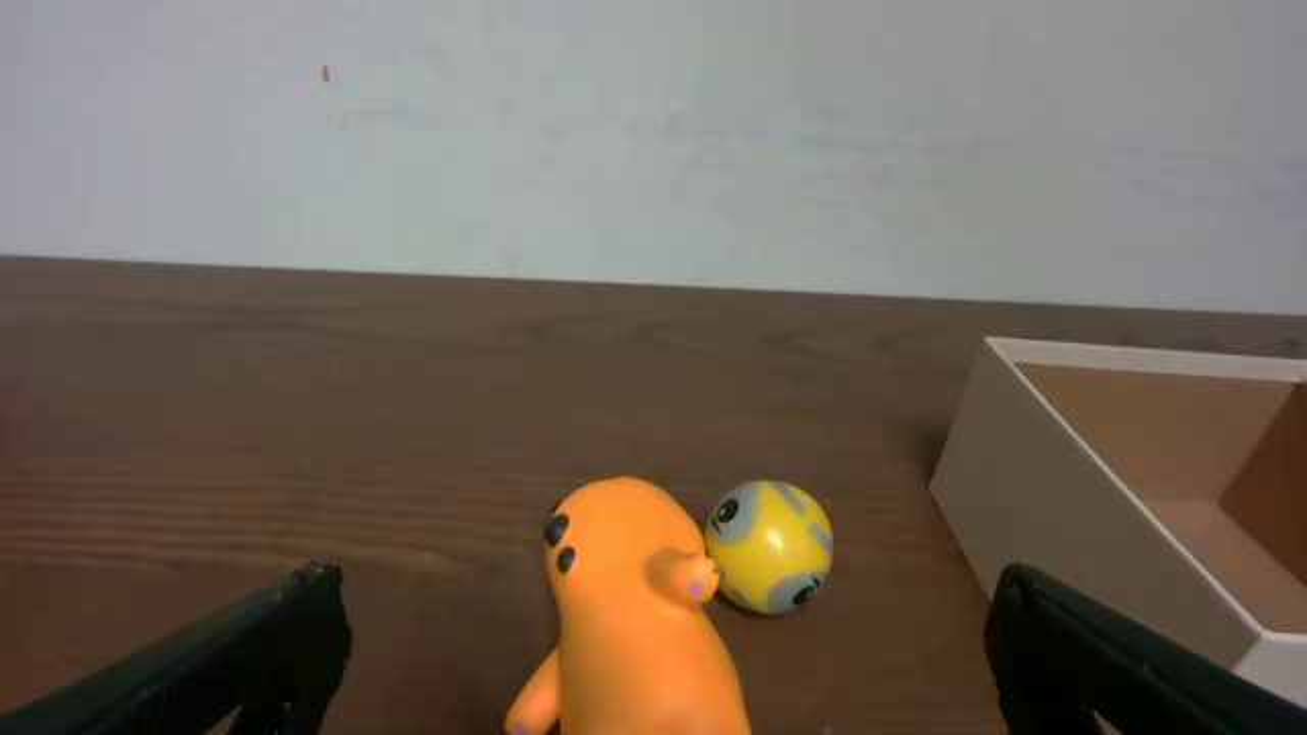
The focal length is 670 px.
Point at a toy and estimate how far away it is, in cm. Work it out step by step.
Location: (768, 533)
Edges: (748, 482), (794, 607)
Size in pixels = sqrt((794 - 748)^2 + (607 - 482)^2) = 133 px
Real size ≈ 5.8 cm
Depth = focal length * real size / size in pixels = 670 * 5.8 / 133 = 29.2 cm
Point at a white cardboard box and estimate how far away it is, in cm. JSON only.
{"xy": [1132, 450], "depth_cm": 38.8}
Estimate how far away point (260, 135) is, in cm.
52.5
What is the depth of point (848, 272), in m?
0.636
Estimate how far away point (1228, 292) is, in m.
0.691
